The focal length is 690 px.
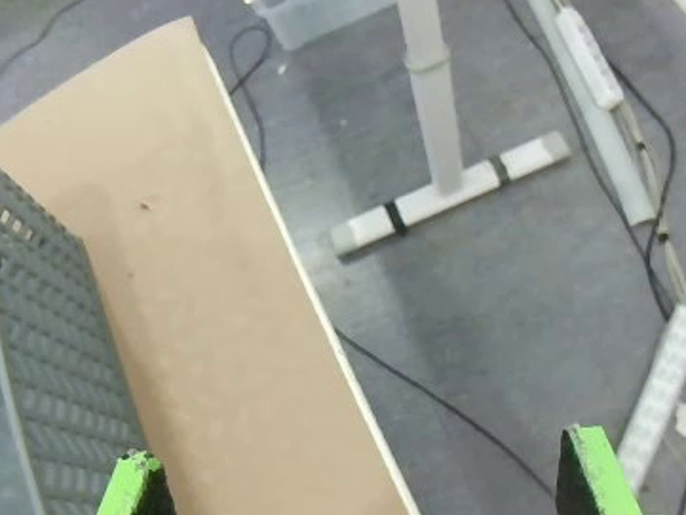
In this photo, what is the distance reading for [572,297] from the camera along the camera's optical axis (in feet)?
4.092

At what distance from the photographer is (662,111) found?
4.423 feet

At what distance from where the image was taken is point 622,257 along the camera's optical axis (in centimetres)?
125.5

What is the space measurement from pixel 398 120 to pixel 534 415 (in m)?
0.683

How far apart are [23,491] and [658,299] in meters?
1.159

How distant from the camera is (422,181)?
55.18 inches

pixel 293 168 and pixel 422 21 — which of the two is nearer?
pixel 422 21

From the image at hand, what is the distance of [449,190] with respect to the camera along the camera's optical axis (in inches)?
51.48

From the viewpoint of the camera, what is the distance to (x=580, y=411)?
3.831 ft

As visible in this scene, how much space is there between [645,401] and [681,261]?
29.7 cm

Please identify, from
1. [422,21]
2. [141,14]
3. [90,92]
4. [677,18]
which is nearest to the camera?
[90,92]

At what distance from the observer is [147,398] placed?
36.7cm

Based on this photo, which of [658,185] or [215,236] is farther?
[658,185]

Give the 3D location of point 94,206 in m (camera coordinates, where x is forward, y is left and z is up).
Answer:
(0.426, 0.161, 0.035)

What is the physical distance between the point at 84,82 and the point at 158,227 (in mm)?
150

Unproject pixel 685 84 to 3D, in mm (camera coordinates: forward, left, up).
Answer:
(1359, -747, 393)

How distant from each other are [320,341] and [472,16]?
53.99 inches

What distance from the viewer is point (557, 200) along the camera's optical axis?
132.6cm

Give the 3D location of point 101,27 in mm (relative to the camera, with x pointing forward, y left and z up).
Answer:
(1776, 675, 646)

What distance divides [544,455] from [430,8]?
78.1cm

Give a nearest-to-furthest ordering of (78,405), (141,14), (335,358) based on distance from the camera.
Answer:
(78,405), (335,358), (141,14)

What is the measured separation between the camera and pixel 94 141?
0.447 m

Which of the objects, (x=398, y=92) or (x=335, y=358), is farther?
(x=398, y=92)
